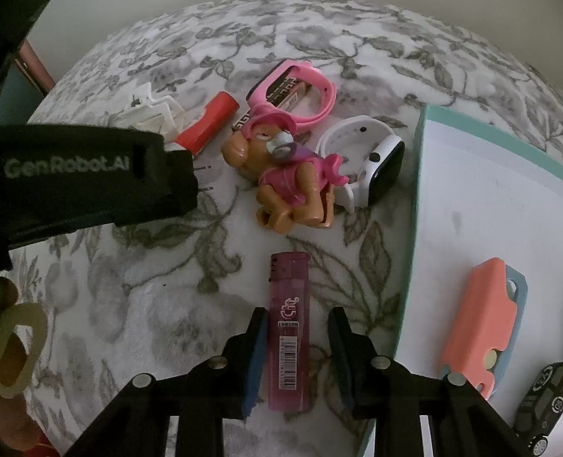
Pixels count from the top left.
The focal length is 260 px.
How far away does the surface at column 376, row 115 sit from the point where this was shot? Tell me briefly.

About 6.6 inches from the camera.

Is it the case that the surface at column 277, row 189 is closer to the camera than the surface at column 89, row 250? Write 1 for yes and 0 for no.

1

I want to know how far the surface at column 475, row 71 is from the surface at column 89, row 250. Tell me briefly.

It's about 16.3 inches.

Need depth of the surface at column 475, row 71 from the camera. Tell me briefly.

The camera is 7.1 inches from the surface at column 475, row 71.

How far back from the lens is the surface at column 328, row 92? Tell me briefly.

It's roughly 6.6 inches from the lens.

How far is the surface at column 328, row 92 to the surface at column 357, row 172? Tell me briefly.

About 2.7 inches, straight-line.

Please tell me the depth of the surface at column 157, row 175 as seen from the camera. Tell me briefly.

The camera is 2.7 inches from the surface at column 157, row 175.

